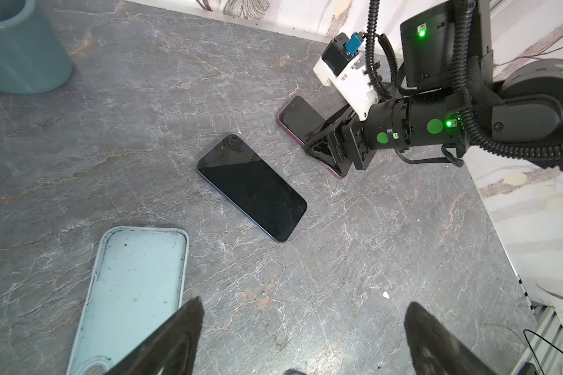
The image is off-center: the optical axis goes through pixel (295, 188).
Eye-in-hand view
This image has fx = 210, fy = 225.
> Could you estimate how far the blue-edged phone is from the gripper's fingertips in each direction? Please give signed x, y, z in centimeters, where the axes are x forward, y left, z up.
(19.1, 6.8, 5.0)
